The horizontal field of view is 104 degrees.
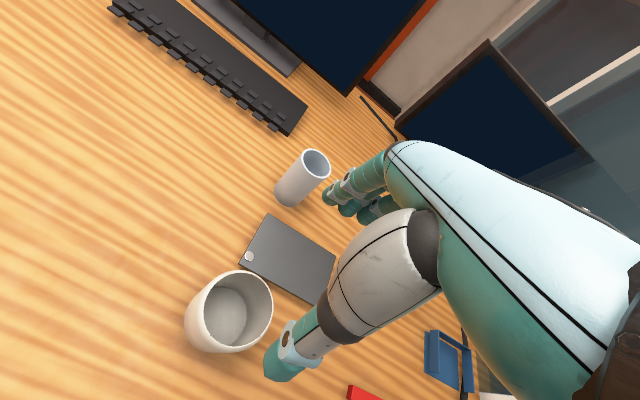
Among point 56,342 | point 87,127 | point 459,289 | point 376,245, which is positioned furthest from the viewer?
point 87,127

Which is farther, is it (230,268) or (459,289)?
(230,268)

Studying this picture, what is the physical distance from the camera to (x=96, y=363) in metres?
0.31

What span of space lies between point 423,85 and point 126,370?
114.99 inches

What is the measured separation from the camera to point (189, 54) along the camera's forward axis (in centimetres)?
58.6

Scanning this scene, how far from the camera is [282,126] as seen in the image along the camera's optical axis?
25.47 inches

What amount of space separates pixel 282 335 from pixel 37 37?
66.1 centimetres

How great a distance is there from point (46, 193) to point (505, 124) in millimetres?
1071

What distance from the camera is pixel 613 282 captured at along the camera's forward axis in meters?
0.05

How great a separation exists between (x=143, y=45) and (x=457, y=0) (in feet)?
8.04

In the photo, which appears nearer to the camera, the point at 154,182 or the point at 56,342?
the point at 56,342

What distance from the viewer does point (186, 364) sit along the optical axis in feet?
1.16

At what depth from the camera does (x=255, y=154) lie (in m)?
0.58

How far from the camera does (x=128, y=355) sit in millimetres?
327

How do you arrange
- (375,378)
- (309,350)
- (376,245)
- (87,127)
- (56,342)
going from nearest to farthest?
1. (376,245)
2. (309,350)
3. (56,342)
4. (87,127)
5. (375,378)

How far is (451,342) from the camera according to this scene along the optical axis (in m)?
0.62

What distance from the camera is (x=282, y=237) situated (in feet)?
1.66

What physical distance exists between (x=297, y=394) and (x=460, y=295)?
0.46 m

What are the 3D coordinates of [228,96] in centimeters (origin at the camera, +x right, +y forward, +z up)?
(-21.2, 58.6, 24.0)

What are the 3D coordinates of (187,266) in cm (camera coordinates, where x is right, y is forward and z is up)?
(-21.4, 40.8, -10.7)

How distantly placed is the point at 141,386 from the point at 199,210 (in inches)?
10.13

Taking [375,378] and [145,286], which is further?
[375,378]

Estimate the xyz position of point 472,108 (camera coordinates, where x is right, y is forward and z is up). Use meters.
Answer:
(0.468, 0.776, 0.281)
